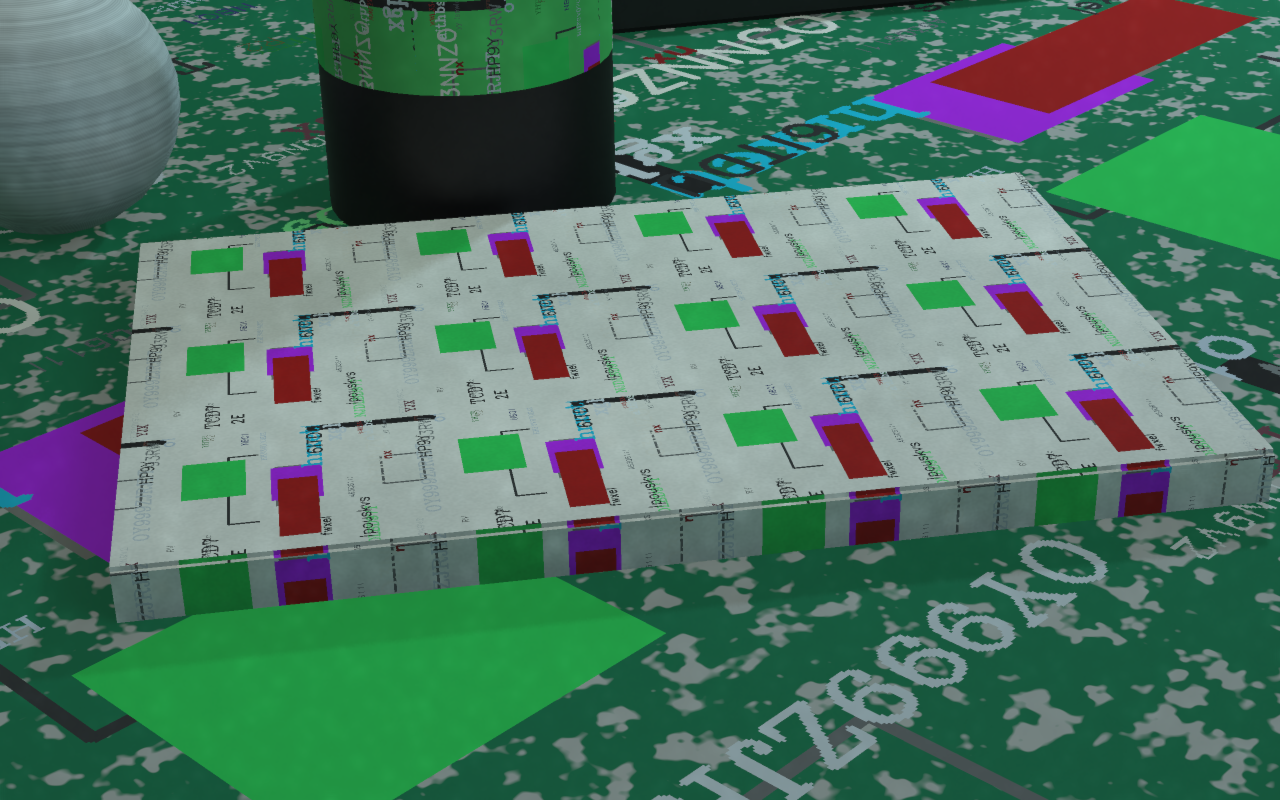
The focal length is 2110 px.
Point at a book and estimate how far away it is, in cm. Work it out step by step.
Position in the image: (641, 393)
Edge pixels: (122, 434), (1159, 324)
Span in the image = √((1159 - 122)² + (434 - 324)²) = 1043 px
Actual span ≈ 22.0 cm
Distance = focal length · actual span / span in the image = 2110 · 22.0 / 1043 = 44.5 cm
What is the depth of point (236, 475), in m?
0.406
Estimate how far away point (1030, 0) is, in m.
0.710
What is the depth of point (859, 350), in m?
0.450
